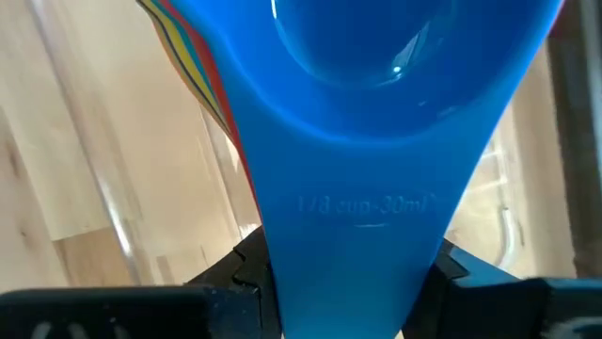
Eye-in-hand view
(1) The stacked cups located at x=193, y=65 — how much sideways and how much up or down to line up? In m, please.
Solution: 0.032 meters to the left, 0.054 meters up
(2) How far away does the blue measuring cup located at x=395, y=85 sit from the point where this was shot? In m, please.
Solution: 0.055 meters
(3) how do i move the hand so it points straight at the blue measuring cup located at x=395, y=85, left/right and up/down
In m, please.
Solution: 0.006 meters to the right, 0.051 meters up
